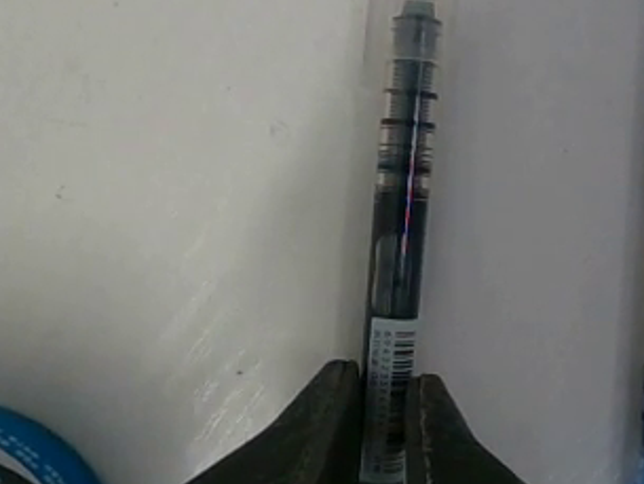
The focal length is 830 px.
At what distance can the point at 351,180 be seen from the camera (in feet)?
0.50

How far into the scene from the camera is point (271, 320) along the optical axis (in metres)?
0.16

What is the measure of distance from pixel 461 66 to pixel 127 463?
98 mm

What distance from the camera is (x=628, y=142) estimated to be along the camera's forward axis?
0.14m

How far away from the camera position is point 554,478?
0.489ft

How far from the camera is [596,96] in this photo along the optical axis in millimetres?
146

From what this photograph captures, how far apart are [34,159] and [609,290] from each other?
110 millimetres

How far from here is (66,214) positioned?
0.534 feet

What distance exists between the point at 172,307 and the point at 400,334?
45mm

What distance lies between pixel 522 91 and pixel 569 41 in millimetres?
12

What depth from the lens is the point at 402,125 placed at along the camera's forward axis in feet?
0.47

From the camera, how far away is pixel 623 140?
0.14 meters

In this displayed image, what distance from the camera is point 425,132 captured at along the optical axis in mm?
144

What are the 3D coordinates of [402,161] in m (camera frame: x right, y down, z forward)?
(0.014, -0.014, 0.143)

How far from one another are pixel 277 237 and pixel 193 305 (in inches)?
0.81

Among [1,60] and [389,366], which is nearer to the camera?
[389,366]

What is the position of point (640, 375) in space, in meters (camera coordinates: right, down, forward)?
(0.058, 0.024, 0.146)

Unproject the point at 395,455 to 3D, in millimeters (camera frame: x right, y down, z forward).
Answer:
(13, 38, 144)

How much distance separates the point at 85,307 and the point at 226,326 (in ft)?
0.09
